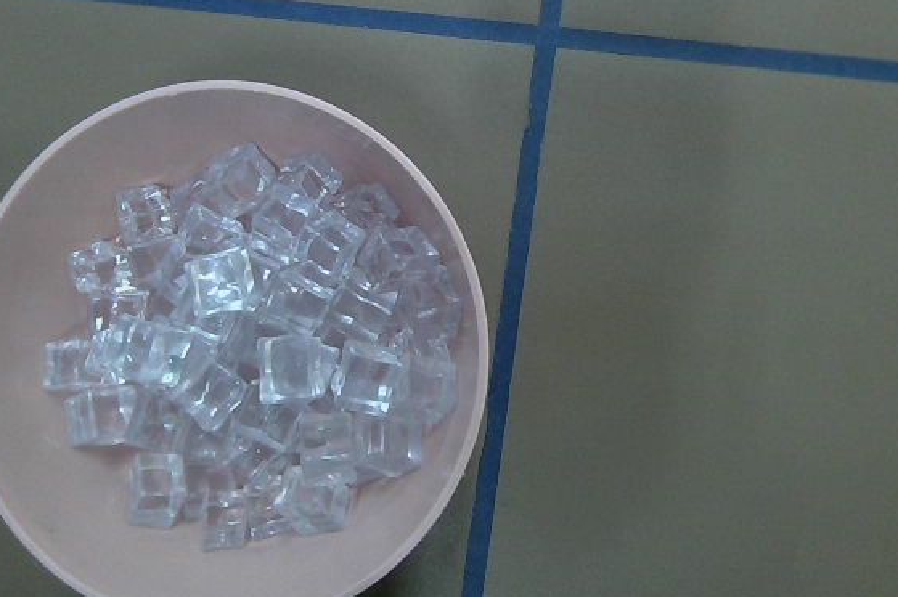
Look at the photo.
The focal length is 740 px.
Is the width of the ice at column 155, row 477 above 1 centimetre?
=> yes
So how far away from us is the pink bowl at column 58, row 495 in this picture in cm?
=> around 30.1 centimetres
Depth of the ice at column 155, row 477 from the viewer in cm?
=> around 31.9 centimetres
